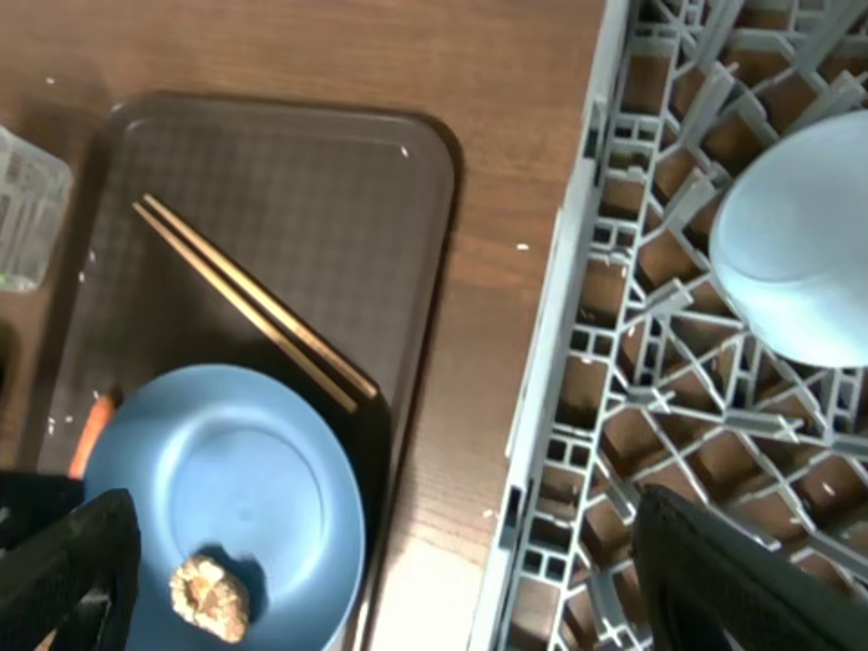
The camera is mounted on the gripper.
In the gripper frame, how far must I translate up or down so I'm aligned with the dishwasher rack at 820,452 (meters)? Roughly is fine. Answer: In the gripper frame, the vertical correction needed to align with the dishwasher rack at 820,452 is 0.12 m down.
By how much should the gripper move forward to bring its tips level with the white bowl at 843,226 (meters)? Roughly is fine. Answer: The approach depth from the fingertips to the white bowl at 843,226 is about 0.17 m.
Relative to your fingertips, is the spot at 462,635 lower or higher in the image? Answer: The spot at 462,635 is lower in the image.
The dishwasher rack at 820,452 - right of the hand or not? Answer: Yes.
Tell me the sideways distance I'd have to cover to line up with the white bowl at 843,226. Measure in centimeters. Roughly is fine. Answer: The side-to-side move that centers the gripper on the white bowl at 843,226 is 19 cm right.
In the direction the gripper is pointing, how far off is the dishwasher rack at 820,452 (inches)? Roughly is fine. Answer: The forward offset of the dishwasher rack at 820,452 from the gripper's fingertips along the gripper's axis is 7 in.
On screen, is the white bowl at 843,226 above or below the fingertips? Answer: In the image, the white bowl at 843,226 is above the fingertips.
